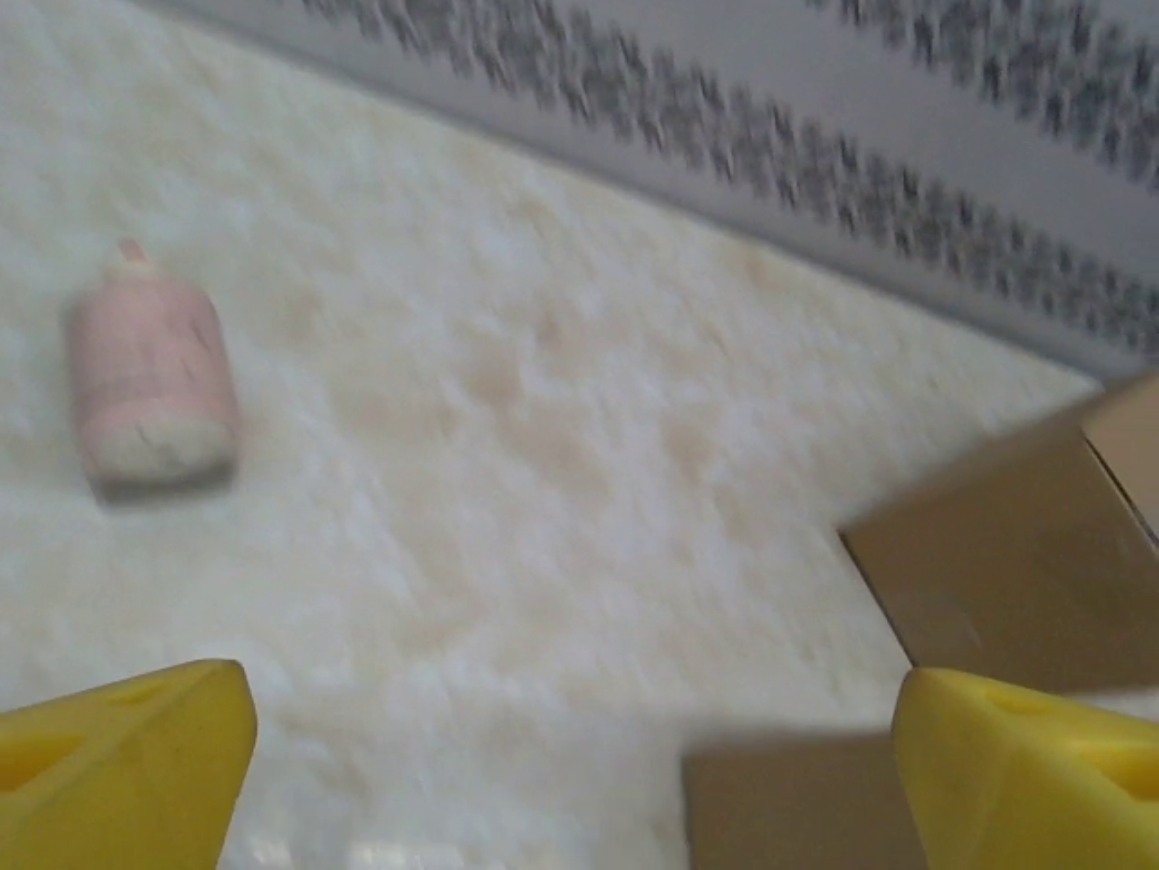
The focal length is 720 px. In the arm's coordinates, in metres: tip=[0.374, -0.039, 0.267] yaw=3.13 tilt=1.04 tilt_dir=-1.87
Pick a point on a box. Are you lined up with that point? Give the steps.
Box: pixel (1011, 570)
Going straight down, the gripper lands at: (303, 798)
Offset right in the picture ≈ 0.337 m
Offset up in the picture ≈ 0.118 m
Picture right, in the arm's axes = (cos(yaw), sin(yaw)) = (cos(3.13), sin(3.13)) = (-1.000, 0.012)
Picture up, in the arm's axes = (-sin(yaw), cos(yaw)) = (-0.012, -1.000)
Move = offset right * picture right + offset up * picture up = 0.337 * (-1.000, 0.012) + 0.118 * (-0.012, -1.000) = (-0.338, -0.114) m
New position = tip + move = (0.374, -0.039) + (-0.338, -0.114) = (0.036, -0.153) m
Distance to move = sqrt((-0.338)^2 + (-0.114)^2) = 0.357 m
Lined up (within 0.02 m)? 0.357 >= 0.02, so no
